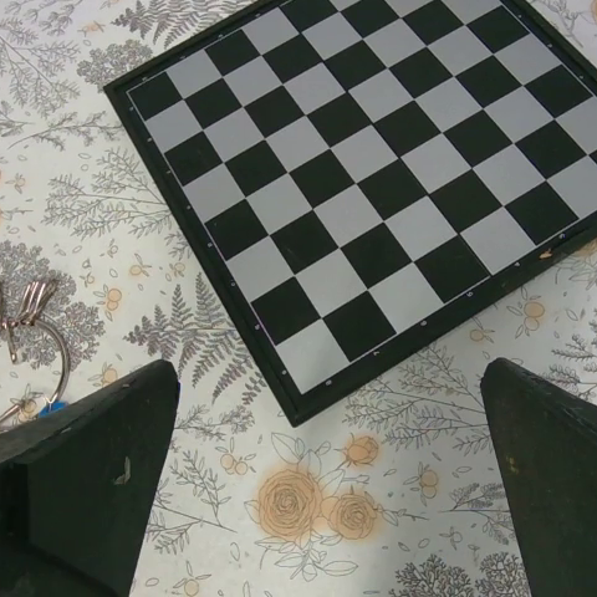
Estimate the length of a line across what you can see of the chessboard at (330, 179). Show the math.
Real size: about 31.4 cm
Edges: (198, 257), (565, 42)
Size in the image = sqrt((565 - 198)^2 + (257 - 42)^2) = 425 px
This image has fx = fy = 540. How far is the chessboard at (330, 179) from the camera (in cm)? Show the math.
Depth = focal length * real size / size in the image = 540 * 31.4 / 425 = 39.9 cm
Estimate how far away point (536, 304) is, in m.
0.360
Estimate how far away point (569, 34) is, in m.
0.424
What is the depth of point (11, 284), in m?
0.408
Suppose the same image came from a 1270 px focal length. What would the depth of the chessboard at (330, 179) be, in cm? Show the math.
Depth = focal length * real size / size in the image = 1270 * 31.4 / 425 = 93.8 cm
